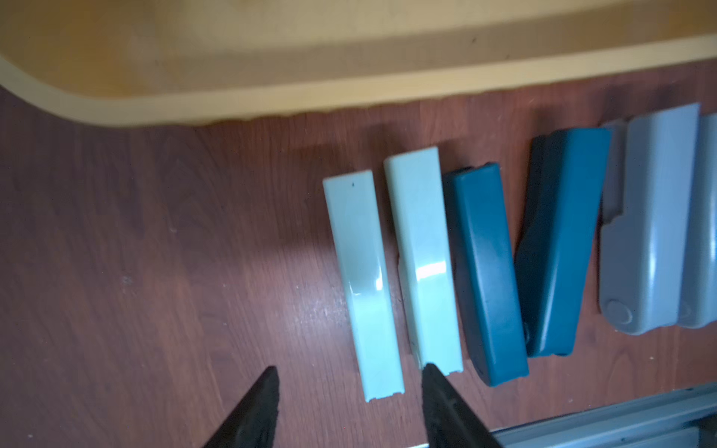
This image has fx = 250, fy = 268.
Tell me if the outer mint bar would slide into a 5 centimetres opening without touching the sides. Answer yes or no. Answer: yes
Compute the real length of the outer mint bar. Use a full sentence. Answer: The estimate for the length of the outer mint bar is 13.3 centimetres.
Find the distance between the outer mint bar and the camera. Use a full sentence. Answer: The distance from the camera to the outer mint bar is 14.4 centimetres.
